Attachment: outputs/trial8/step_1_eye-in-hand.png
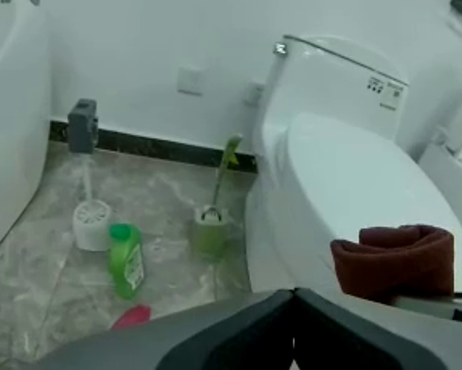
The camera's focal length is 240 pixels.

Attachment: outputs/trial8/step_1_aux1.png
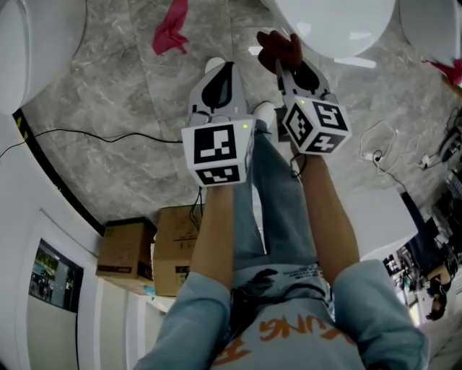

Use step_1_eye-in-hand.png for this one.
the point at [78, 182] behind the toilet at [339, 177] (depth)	50.7 cm
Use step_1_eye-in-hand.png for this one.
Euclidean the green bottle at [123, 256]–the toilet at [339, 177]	43.4 cm
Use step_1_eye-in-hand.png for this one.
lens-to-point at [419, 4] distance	60.6 cm
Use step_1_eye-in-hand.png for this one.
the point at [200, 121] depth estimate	95.0 cm
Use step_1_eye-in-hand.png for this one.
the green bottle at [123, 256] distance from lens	48.6 cm
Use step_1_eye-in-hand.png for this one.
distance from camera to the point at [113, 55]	79.0 cm
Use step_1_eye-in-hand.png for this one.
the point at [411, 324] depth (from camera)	6.3 cm
